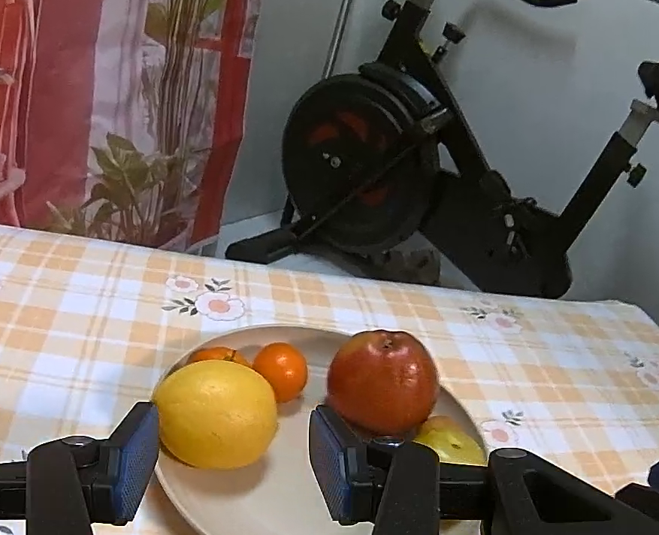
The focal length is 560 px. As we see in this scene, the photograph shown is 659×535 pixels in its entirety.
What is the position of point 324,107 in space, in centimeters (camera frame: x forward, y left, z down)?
(145.2, 0.4, -42.3)

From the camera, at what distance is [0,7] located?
496mm

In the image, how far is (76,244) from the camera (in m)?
0.45

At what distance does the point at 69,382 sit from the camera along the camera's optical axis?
0.31 meters

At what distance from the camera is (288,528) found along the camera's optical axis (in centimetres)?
25.9

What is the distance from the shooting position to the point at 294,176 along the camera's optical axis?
1573 millimetres

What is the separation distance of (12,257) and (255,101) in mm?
1217

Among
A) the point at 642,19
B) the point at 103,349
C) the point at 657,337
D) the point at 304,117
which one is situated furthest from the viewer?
the point at 304,117

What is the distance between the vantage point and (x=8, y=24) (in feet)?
1.69

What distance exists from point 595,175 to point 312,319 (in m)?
0.92

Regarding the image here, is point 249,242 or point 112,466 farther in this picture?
point 249,242

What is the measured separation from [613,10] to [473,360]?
121.5 centimetres

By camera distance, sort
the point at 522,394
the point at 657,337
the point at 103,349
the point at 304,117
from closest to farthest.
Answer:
the point at 103,349, the point at 522,394, the point at 657,337, the point at 304,117

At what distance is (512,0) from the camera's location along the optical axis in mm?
1353

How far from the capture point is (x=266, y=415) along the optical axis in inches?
10.74

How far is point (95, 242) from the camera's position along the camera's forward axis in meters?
0.47

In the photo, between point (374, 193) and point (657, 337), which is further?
point (374, 193)

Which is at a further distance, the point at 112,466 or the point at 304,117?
the point at 304,117

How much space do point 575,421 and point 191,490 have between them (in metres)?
0.30

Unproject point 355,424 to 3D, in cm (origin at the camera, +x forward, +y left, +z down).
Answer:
(32.8, -1.7, 9.3)

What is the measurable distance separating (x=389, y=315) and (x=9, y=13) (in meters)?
0.52

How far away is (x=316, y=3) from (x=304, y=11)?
5.3cm

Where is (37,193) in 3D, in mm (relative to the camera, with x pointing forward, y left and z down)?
(677, 388, -103)
